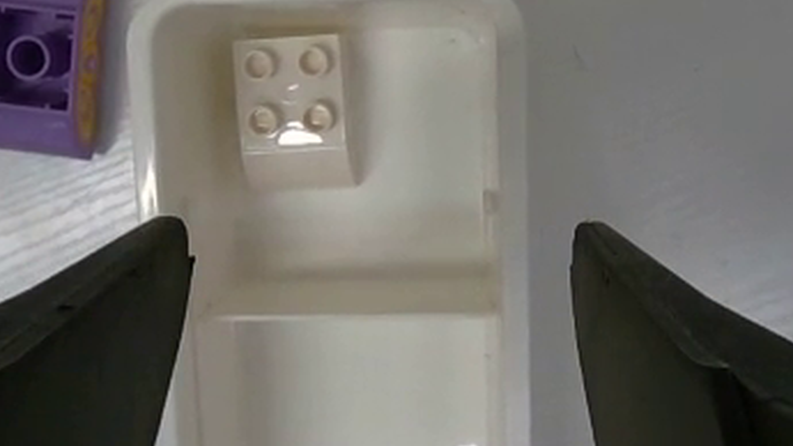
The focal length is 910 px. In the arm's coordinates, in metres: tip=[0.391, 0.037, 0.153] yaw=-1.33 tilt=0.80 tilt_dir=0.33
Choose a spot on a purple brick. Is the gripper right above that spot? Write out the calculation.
Purple brick: at (40, 56)
Spot straight below the gripper: (434, 155)
Error right in the picture ≈ -0.120 m
Error up in the picture ≈ 0.030 m
Picture right, in the arm's axes = (cos(yaw), sin(yaw)) = (cos(-1.33), sin(-1.33)) = (0.238, -0.971)
Picture up, in the arm's axes = (-sin(yaw), cos(yaw)) = (0.971, 0.238)
Move = error right × picture right + error up × picture up = -0.120 × (0.238, -0.971) + 0.030 × (0.971, 0.238) = (0.001, 0.124) m
Goal = tip + move = (0.391, 0.037) + (0.001, 0.124) = (0.392, 0.161) m
Length of the move = √(0.001² + 0.124²) = 0.124 m
Lined up (within 0.02 m)? 0.124 ≥ 0.02, so no
